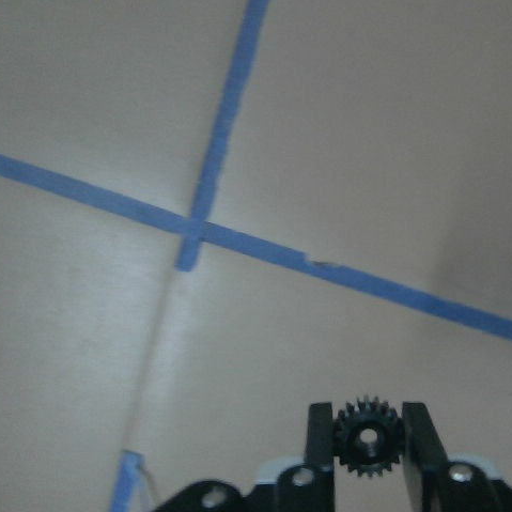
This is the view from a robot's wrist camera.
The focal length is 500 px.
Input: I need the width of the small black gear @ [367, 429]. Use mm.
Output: Roughly 19 mm.
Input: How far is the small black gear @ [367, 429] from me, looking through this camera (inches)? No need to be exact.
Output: Estimated at 6 in.
